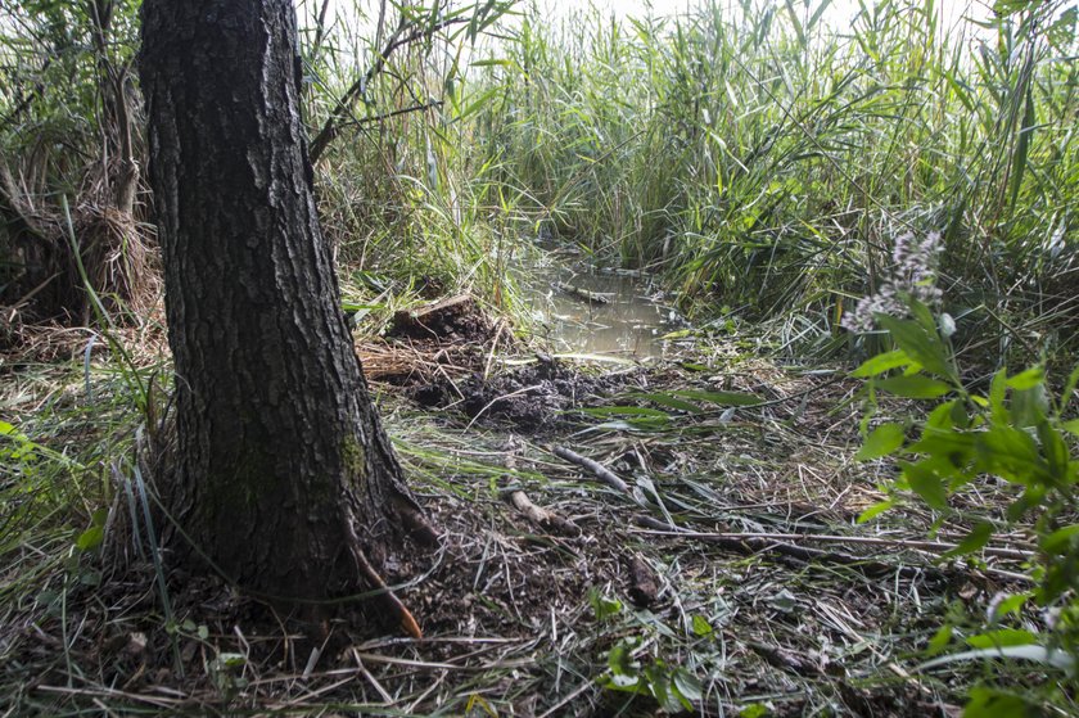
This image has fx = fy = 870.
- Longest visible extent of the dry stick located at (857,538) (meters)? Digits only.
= 0.72
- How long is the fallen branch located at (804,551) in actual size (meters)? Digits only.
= 0.78
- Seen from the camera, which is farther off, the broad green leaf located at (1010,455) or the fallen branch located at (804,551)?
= fallen branch
